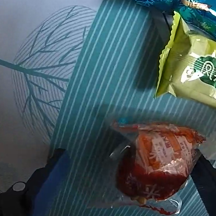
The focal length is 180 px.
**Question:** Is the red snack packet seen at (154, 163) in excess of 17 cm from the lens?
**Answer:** no

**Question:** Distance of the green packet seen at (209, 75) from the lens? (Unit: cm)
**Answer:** approx. 8.4 cm

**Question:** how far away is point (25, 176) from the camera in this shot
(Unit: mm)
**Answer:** approx. 130 mm

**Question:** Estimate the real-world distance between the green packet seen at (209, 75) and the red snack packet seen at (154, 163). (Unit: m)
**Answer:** approx. 0.055 m

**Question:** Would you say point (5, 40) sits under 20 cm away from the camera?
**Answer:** yes

